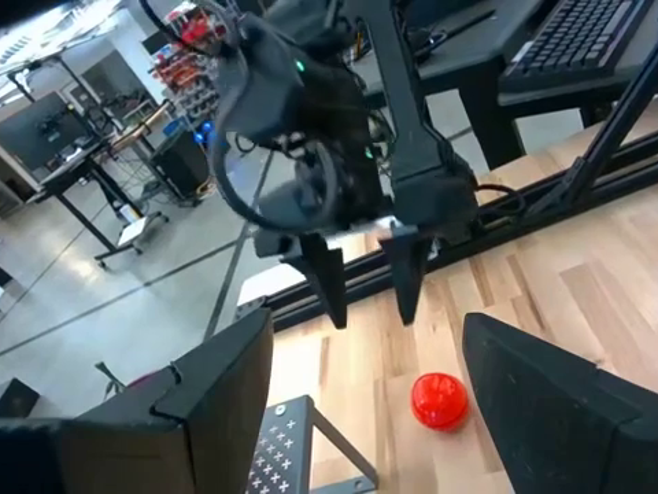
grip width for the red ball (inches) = 2
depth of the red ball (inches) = 16
